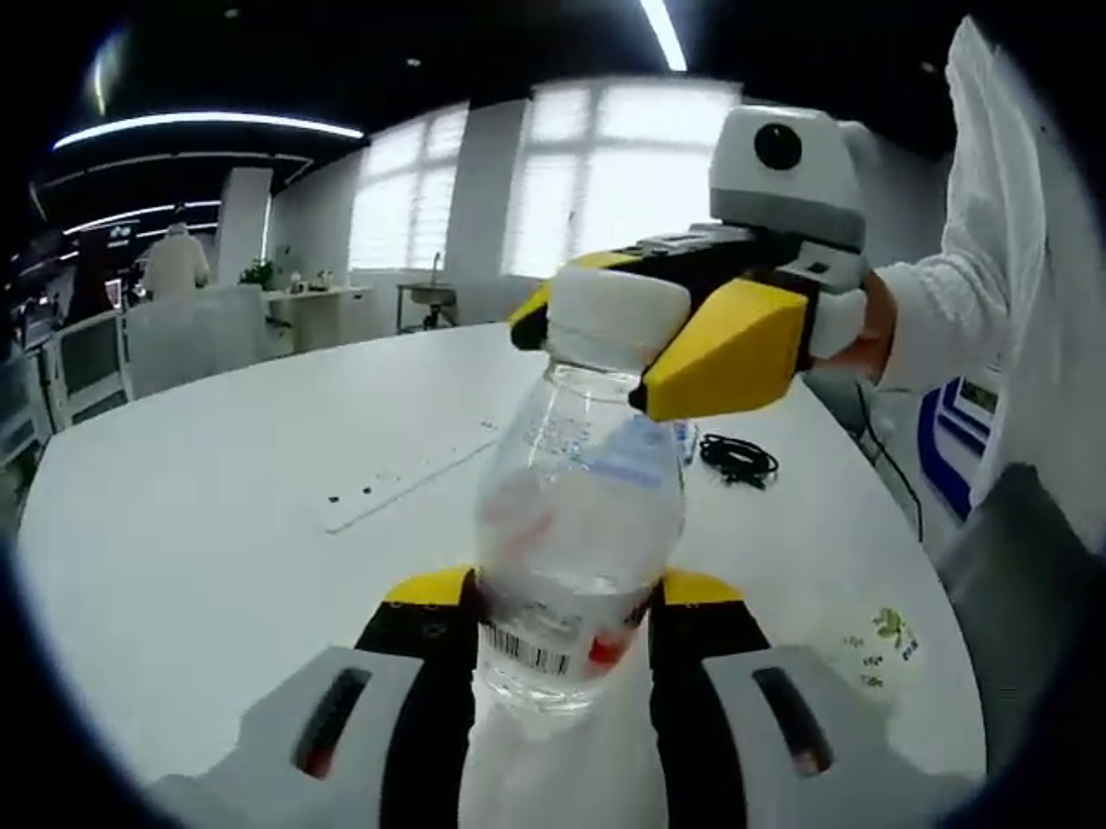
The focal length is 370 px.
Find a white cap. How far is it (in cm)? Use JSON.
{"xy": [612, 320], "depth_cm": 7.2}
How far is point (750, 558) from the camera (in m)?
0.27
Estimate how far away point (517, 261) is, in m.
2.72
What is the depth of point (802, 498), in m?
0.38
